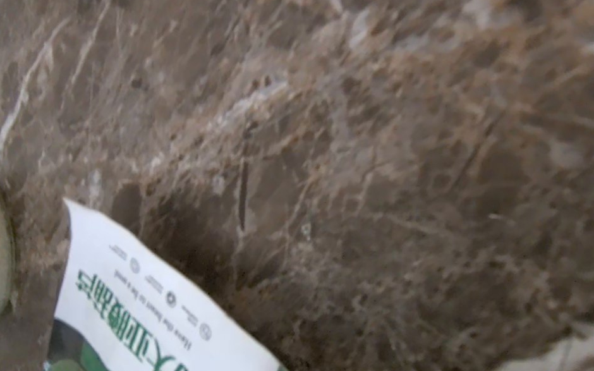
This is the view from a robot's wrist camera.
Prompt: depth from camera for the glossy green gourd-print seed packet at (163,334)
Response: It's about 0.107 metres away.

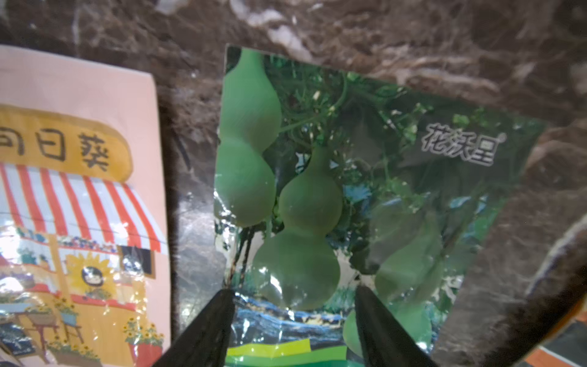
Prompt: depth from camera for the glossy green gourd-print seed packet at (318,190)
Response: It's about 0.082 metres away.

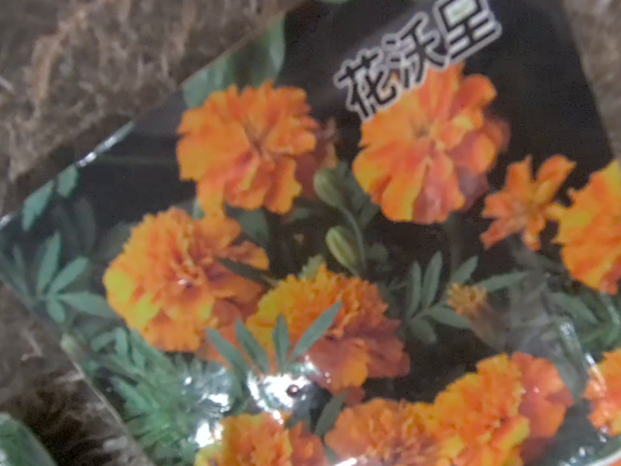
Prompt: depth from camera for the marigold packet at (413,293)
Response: It's about 0.079 metres away.

